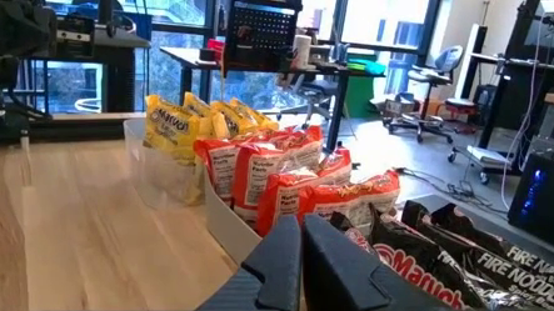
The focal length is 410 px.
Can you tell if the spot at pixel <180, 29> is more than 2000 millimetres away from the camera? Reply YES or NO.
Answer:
YES
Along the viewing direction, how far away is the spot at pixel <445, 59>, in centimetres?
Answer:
about 482.5 centimetres
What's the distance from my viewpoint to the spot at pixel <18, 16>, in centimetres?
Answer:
about 45.9 centimetres
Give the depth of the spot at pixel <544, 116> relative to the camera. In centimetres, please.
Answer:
about 305.4 centimetres
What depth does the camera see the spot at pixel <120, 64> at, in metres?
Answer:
about 1.063 metres
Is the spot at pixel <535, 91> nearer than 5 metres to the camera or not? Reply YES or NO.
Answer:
YES
